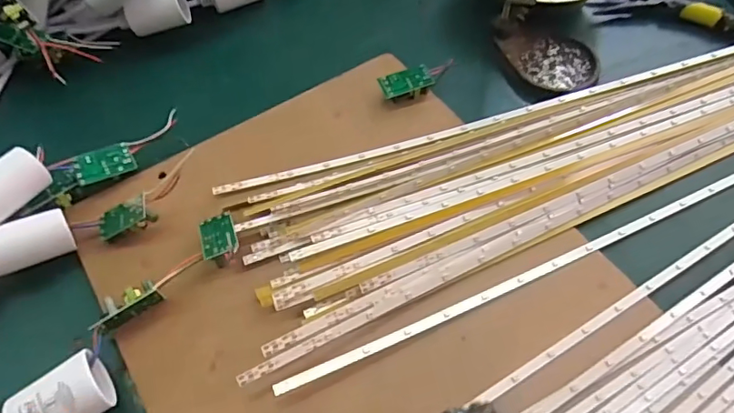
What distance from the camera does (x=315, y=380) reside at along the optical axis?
0.913 feet

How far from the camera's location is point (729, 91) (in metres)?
0.377

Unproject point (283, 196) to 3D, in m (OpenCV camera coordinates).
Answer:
(-0.053, -0.006, 0.339)

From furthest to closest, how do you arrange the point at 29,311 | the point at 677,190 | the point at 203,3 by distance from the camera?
the point at 203,3, the point at 677,190, the point at 29,311

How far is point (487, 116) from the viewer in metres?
0.384

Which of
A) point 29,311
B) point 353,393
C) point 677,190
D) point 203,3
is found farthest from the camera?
point 203,3

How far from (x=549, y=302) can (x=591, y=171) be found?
0.097 meters

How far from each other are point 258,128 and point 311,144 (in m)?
0.038

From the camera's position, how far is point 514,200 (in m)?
0.338

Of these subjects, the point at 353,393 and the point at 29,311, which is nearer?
the point at 353,393

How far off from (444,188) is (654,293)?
137 millimetres

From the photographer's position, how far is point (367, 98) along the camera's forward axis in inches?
15.45

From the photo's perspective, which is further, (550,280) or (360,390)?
(550,280)

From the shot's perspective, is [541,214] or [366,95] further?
[366,95]

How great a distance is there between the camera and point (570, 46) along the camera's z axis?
1.378 feet

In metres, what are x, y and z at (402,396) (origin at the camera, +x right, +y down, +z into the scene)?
(0.019, 0.098, 0.276)

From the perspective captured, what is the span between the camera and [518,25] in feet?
1.376

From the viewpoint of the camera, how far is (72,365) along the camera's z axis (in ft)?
0.882

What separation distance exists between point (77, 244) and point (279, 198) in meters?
0.126

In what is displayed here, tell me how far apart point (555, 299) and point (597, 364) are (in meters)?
0.041

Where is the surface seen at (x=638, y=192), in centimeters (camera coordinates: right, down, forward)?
(17.7, -0.9, 34.6)

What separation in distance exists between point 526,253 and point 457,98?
0.136 metres

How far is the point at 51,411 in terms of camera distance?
0.860 feet
